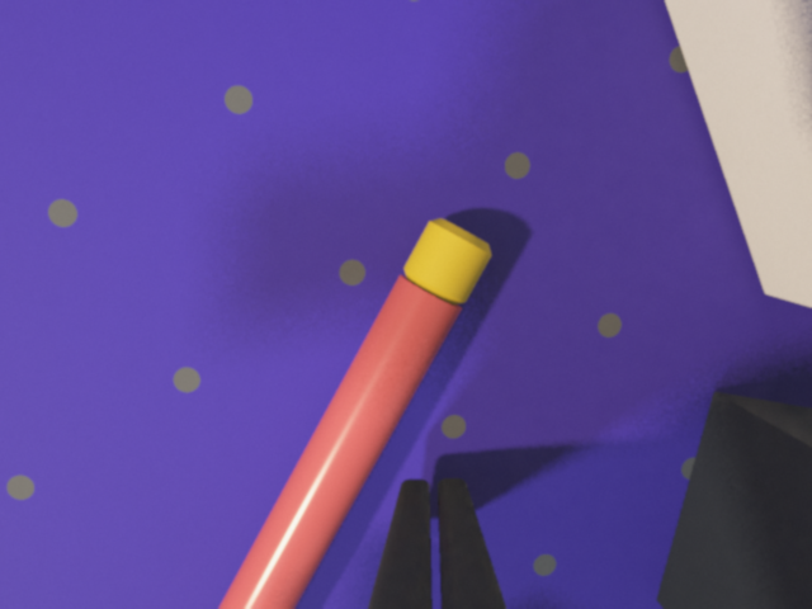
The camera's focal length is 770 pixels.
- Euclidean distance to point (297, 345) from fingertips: 0.028 metres.
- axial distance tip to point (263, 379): 0.005 metres.
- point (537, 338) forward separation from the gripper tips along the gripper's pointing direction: 0.011 metres.
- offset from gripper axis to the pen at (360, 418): Left by 0.009 metres, up by 0.016 metres.
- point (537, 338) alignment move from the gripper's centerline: Right by 0.014 metres, up by 0.020 metres.
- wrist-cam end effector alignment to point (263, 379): Left by 0.022 metres, up by 0.017 metres.
